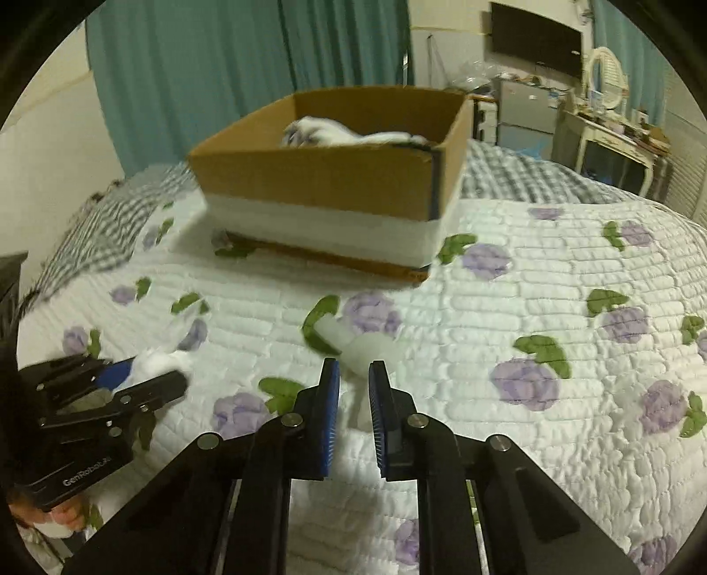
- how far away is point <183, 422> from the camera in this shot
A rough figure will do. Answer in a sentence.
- Relative to the camera, point <183, 422> sits at a depth of 14 cm.
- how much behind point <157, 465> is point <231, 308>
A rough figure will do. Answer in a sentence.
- How much farther point <231, 308> is than point <157, 465> from the camera: 9 cm.
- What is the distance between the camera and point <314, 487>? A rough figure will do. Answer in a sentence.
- From where the picture was taken, point <314, 487> is about 12 cm away.
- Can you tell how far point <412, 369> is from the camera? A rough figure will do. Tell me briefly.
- The range from the camera to point <412, 369> is 17 cm.
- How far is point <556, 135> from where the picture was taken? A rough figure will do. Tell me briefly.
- Point <556, 135> sits 122 cm from the camera.
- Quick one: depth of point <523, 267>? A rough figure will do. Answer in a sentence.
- The distance from the camera to point <523, 267> comes out to 20 cm.
